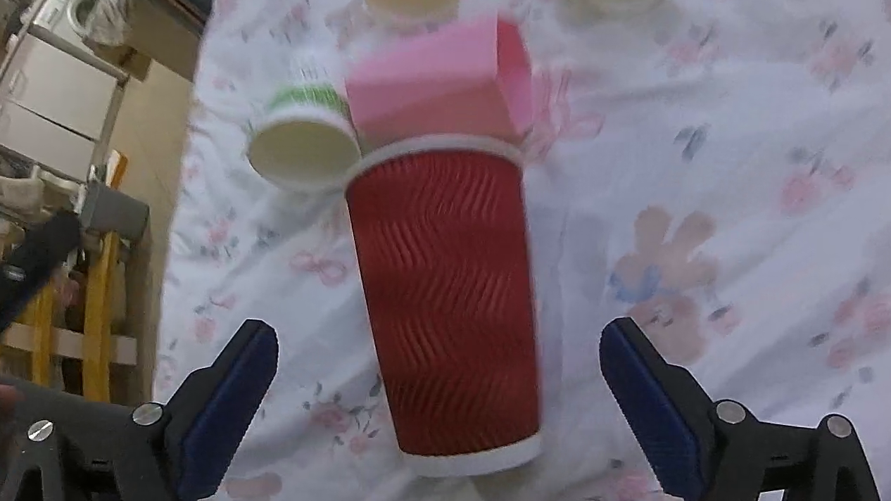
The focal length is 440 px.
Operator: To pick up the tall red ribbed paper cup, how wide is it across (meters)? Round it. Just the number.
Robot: 0.07
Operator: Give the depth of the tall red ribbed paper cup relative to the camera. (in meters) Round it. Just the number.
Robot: 0.16
